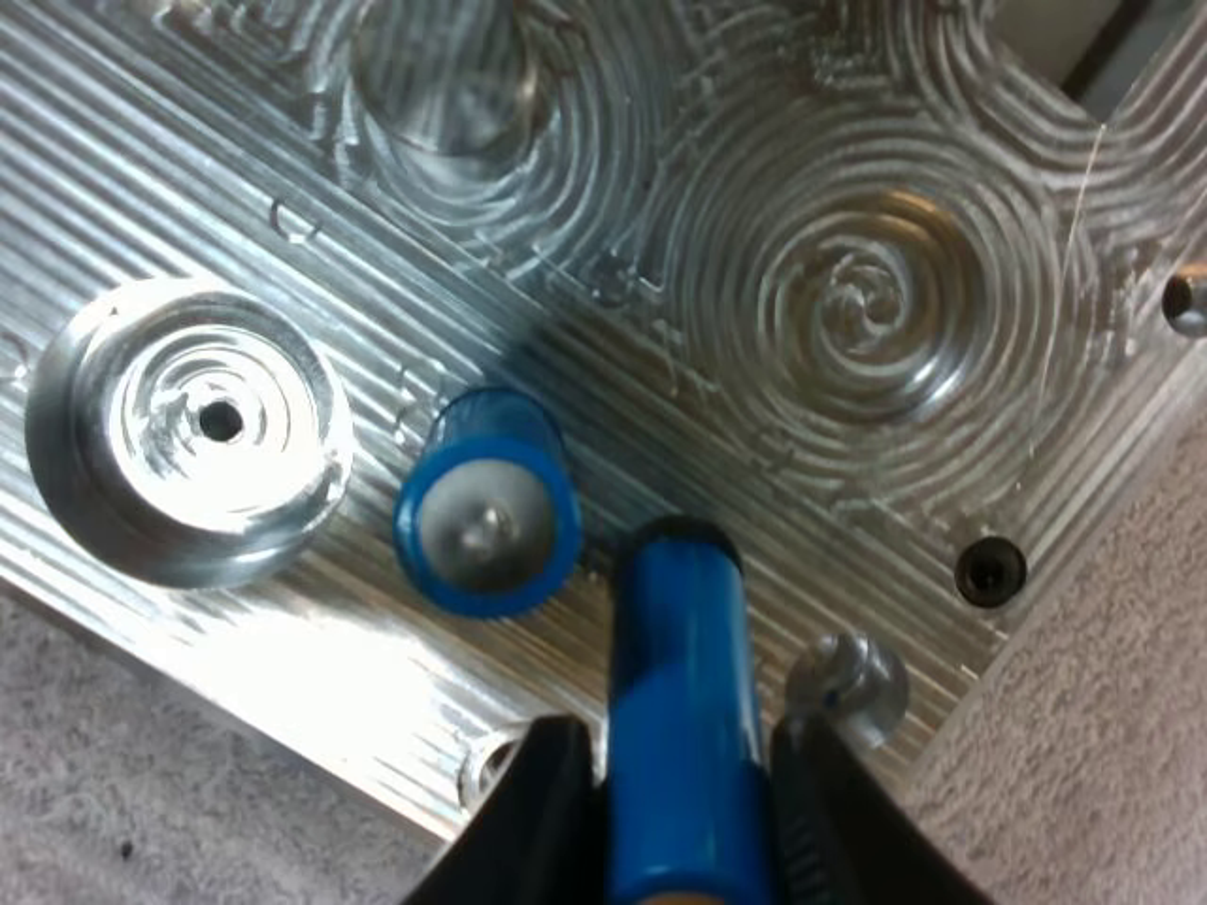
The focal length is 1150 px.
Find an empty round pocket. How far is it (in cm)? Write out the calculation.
Location: (187, 425)
Edge pixels: (76, 319), (294, 549)
Span in the image = √((294 − 76)² + (549 − 319)²) = 317 px
Actual span ≈ 3.9 cm
Depth = focal length × actual span ÷ span in the image = 1150 × 3.9 ÷ 317 = 14.1 cm
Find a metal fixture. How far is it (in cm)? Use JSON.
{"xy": [849, 302], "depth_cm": 15.5}
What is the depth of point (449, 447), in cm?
10.9
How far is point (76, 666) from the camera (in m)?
0.21
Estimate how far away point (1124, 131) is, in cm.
15.4
